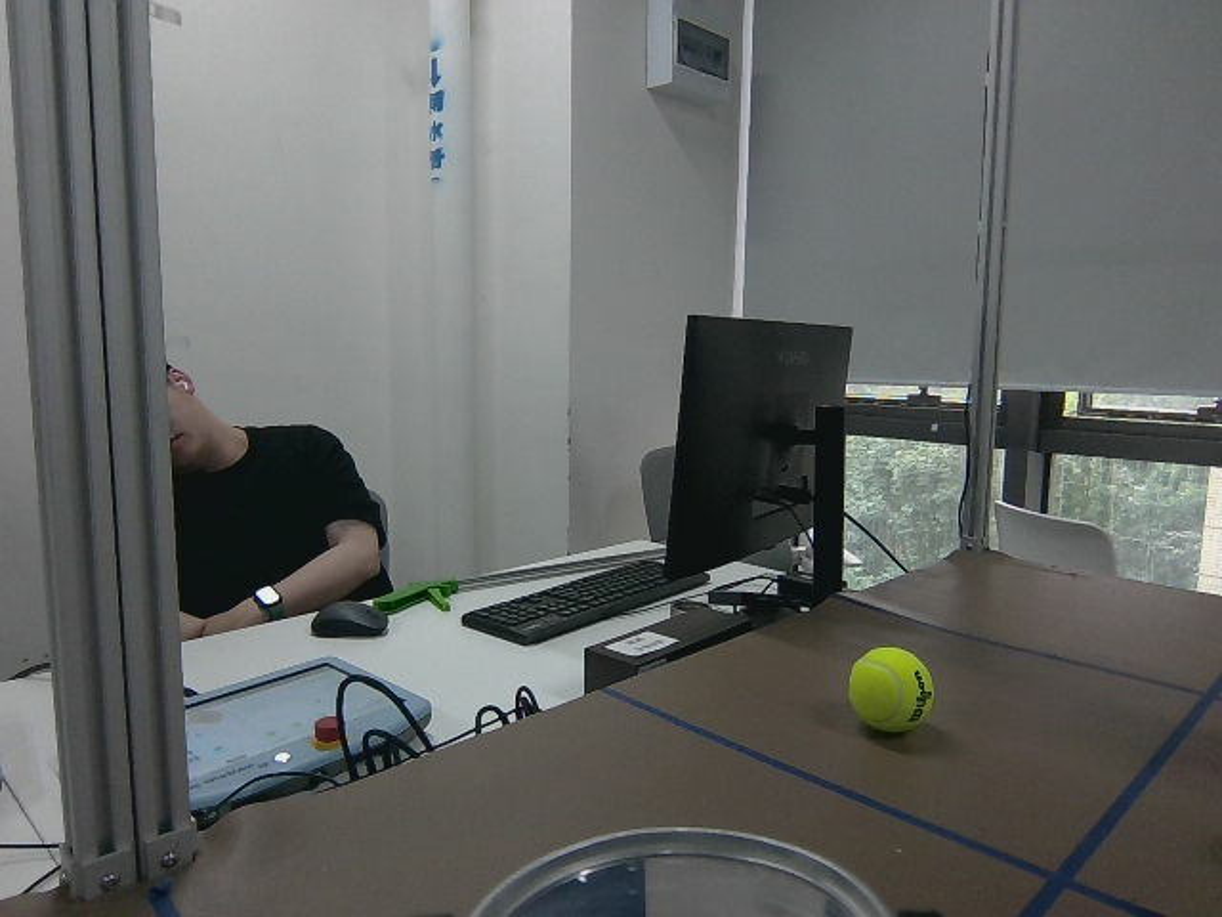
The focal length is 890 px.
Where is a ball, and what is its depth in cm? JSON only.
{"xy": [888, 679], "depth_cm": 71.3}
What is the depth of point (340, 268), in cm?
258.7
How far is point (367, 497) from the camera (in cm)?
174.8
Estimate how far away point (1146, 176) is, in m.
2.215
